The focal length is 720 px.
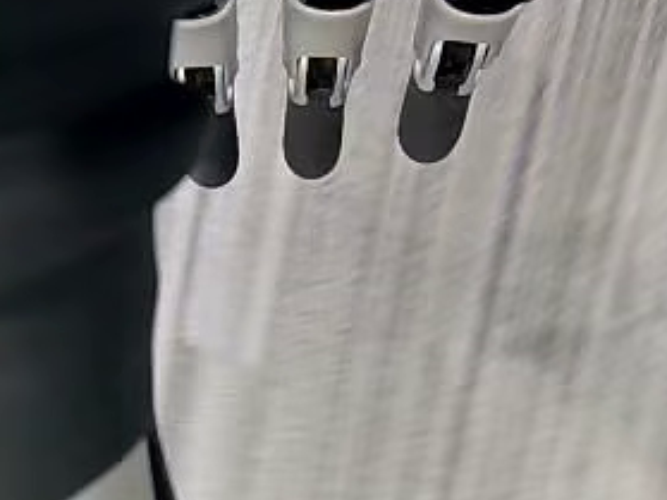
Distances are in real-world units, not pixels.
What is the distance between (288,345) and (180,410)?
14.6cm

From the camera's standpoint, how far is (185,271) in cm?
71.4

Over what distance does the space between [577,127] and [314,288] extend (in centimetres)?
25.9

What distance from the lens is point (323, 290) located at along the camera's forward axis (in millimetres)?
666

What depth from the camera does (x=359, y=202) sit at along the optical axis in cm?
64.4

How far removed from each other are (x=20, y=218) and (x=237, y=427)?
69.0cm

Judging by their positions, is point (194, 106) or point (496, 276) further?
point (496, 276)

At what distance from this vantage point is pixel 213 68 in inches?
5.02

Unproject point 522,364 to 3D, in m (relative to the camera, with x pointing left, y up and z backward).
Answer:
(-0.152, -0.094, -0.615)

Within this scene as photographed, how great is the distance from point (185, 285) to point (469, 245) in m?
0.282

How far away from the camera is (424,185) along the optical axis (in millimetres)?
622

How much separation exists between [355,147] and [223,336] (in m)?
0.228

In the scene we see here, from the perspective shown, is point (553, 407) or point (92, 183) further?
point (553, 407)

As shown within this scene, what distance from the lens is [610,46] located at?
564mm

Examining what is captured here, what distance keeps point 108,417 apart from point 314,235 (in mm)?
599

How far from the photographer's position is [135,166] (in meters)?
0.058

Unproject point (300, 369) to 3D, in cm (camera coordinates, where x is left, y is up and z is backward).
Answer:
(3.3, -11.3, -68.4)

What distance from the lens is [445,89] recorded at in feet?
0.543

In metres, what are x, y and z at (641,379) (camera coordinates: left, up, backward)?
(-0.234, -0.099, -0.588)

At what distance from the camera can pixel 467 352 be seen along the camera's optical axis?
2.065 ft

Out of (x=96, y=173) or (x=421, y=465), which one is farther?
(x=421, y=465)
